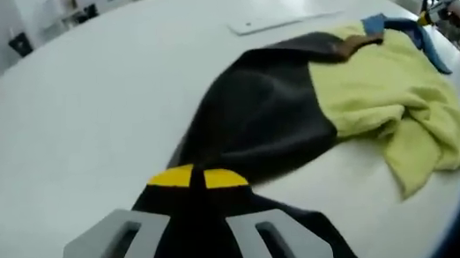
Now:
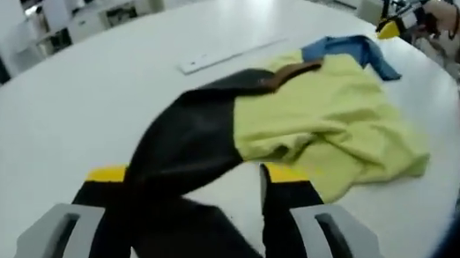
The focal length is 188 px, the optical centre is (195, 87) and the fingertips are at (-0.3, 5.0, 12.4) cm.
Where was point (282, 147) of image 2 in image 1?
[389, 119]
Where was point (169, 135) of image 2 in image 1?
[241, 99]
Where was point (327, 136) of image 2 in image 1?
[413, 113]
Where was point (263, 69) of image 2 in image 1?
[333, 34]
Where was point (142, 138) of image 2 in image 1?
[201, 103]
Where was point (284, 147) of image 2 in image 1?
[390, 119]
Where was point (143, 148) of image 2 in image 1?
[204, 114]
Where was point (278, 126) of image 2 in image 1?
[371, 95]
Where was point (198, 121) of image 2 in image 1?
[275, 85]
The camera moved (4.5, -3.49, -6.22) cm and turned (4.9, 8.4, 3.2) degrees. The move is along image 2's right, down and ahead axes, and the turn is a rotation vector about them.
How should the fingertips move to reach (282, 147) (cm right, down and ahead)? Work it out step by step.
Match in image 1: (389, 119)
Lens distortion: too large to triangulate
Estimated depth ≈ 18.0 cm
Right of the camera ≈ 9.4 cm
Down from the camera ≈ 6.5 cm
Offset = (right, down, depth) - fingertips = (9.4, 6.5, 18.0) - (-0.3, 5.0, 12.4) = (9.7, 1.5, 5.6) cm
Between the fingers? no
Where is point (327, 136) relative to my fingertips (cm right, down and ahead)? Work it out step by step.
Match in image 1: (413, 113)
Lens distortion: too large to triangulate
Estimated depth ≈ 16.8 cm
Right of the camera ≈ 14.9 cm
Down from the camera ≈ 5.6 cm
Offset = (right, down, depth) - fingertips = (14.9, 5.6, 16.8) - (-0.3, 5.0, 12.4) = (15.2, 0.6, 4.4) cm
Between the fingers? no
